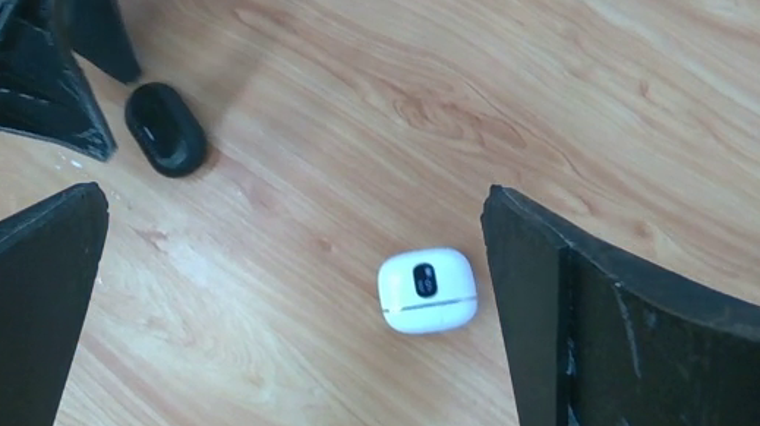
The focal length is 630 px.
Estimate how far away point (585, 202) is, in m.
0.365
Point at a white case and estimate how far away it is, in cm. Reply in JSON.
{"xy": [428, 290], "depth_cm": 34.7}
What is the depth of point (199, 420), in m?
0.376
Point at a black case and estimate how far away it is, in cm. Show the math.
Position in the image: (167, 131)
Opposite edges: (137, 87), (194, 172)
Apparent span = sqrt((194 - 137)^2 + (172 - 87)^2) = 102 px
Real span: about 6.7 cm
Distance = focal length * real span / apparent span = 630 * 6.7 / 102 = 41.4 cm
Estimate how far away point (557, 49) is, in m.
0.385
